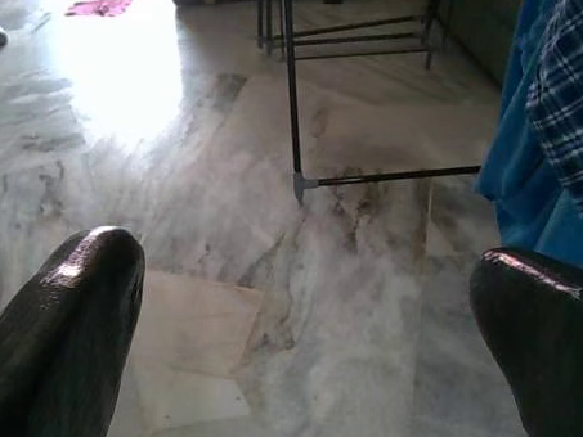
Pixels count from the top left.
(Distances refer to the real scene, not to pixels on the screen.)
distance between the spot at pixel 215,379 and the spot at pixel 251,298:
18 cm
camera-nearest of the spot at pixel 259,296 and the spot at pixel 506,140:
the spot at pixel 506,140
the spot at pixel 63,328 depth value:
7 cm
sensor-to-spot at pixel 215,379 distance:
89 cm
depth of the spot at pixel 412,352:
92 cm
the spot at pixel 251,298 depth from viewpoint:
102 cm
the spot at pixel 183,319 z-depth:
98 cm
